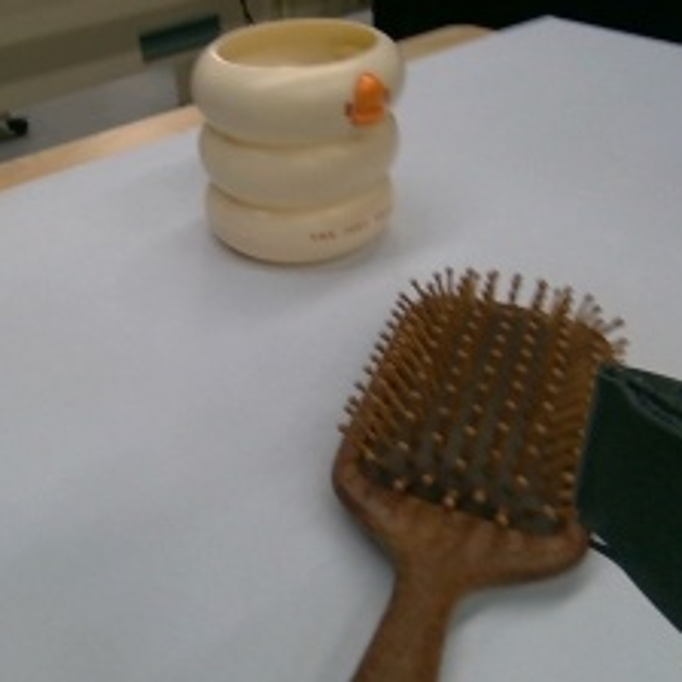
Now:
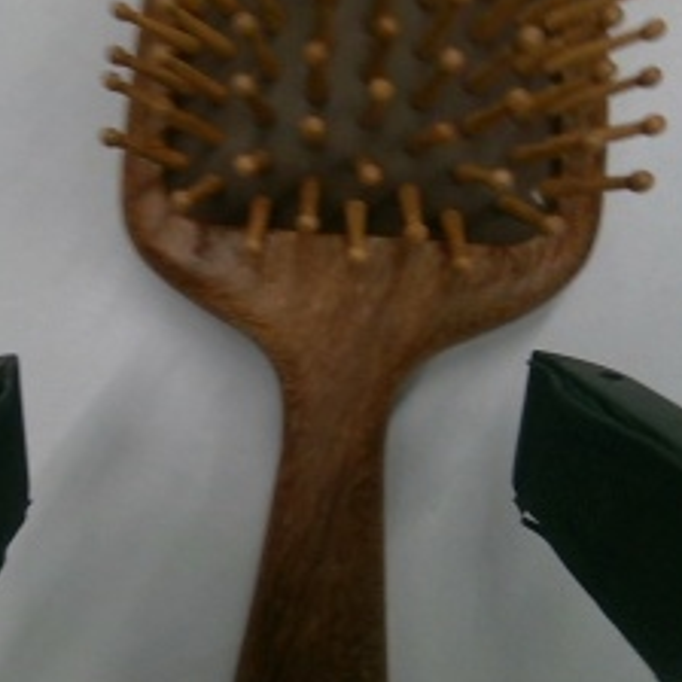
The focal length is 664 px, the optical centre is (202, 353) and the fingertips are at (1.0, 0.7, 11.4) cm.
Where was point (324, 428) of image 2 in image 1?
[415, 591]
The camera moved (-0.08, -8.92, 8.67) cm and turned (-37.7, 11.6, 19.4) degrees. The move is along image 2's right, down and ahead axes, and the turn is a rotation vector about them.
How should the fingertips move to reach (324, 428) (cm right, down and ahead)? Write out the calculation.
Match in image 1: (415, 591)
Lens distortion: small
Without the rotation = (415, 591) rotated by (37.7, -11.6, -19.4) degrees = (264, 83)
Shift in y = 83 - 428 = -345 px
Pixels from centre = 83 - 353 = -270 px
Depth = (focal length * move down - pixels from centre * move ahead) / shift = (664 * (-8.92) - (-270) * 8.67) / (-345) = (-5922.88 - (-2340.9)) / (-345) = -3581.98 / (-345) = 10.4 cm
Right of the camera = (x - centre x) * depth / focal length = (324 - 202) * 10.4 / 664 = 1.9 cm
Down from the camera = (y - centre y) * depth / focal length = (428 - 353) * 10.4 / 664 = 1.2 cm
Offset = (right, down, depth) - fingertips = (1.9, 1.2, 10.4) - (1.0, 0.7, 11.4) = (0.9, 0.5, -1.0) cm
Between the fingers? yes
